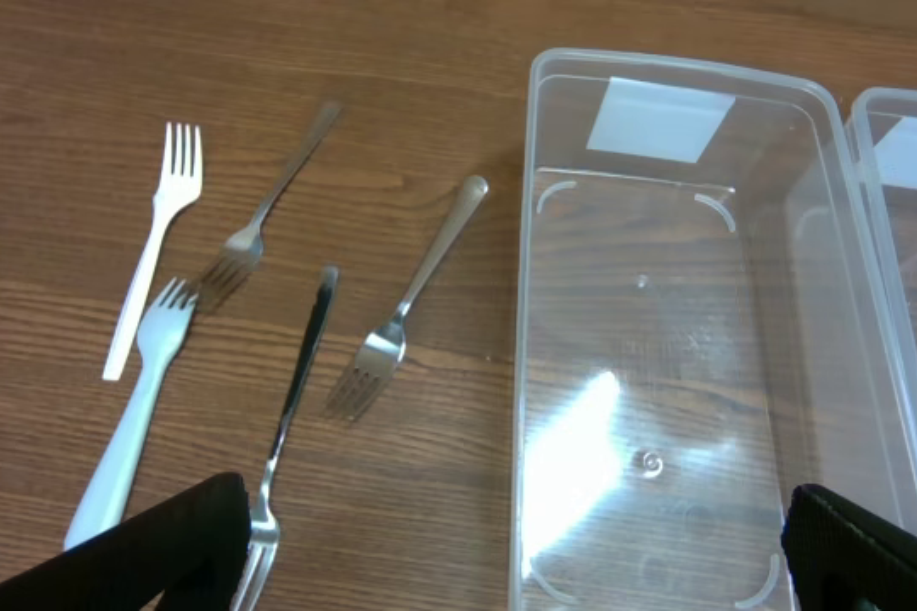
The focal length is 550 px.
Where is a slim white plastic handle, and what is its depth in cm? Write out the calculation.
Location: (131, 314)
Opposite edges: (110, 379), (162, 214)
Size in the image = √((162 - 110)² + (379 - 214)²) = 173 px
Actual size ≈ 10.8 cm
Depth = focal length · actual size / size in the image = 550 · 10.8 / 173 = 34.3 cm
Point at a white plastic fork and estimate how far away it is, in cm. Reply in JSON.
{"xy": [184, 163], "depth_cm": 37.0}
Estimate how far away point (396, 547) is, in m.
0.295
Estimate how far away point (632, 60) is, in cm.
32.1
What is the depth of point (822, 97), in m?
0.329
